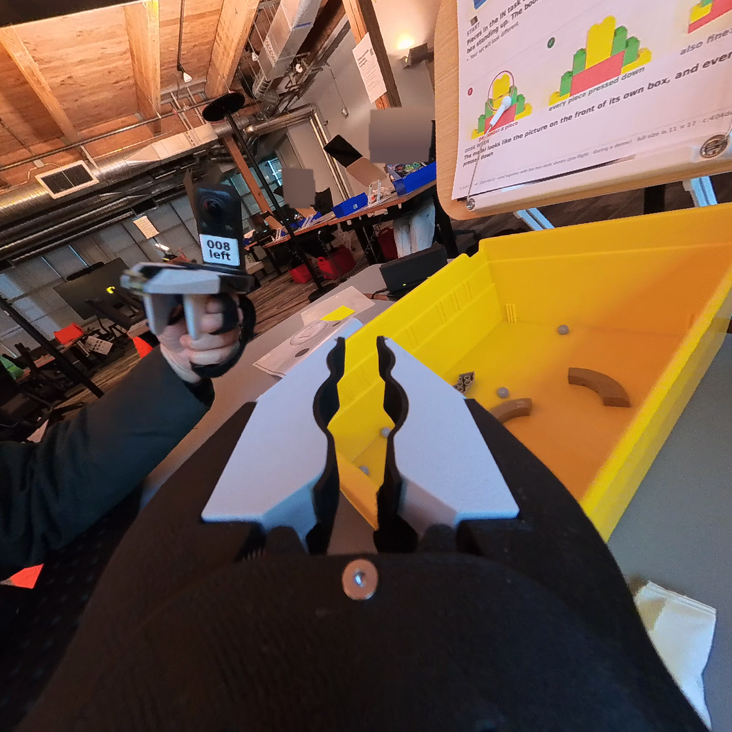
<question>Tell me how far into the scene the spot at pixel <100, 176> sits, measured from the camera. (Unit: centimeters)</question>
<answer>The depth is 480.9 cm.</answer>
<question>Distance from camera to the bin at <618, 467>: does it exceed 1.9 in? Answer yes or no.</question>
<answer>Yes.</answer>
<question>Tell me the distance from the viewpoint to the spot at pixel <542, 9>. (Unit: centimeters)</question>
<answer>That's 25.7 cm.</answer>
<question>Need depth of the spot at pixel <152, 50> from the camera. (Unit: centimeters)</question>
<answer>Close to 356.6 cm.</answer>
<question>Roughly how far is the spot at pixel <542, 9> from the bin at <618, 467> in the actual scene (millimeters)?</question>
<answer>I'd say 372 mm.</answer>
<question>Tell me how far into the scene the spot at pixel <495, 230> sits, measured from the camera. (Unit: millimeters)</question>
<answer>Approximately 3043 mm.</answer>
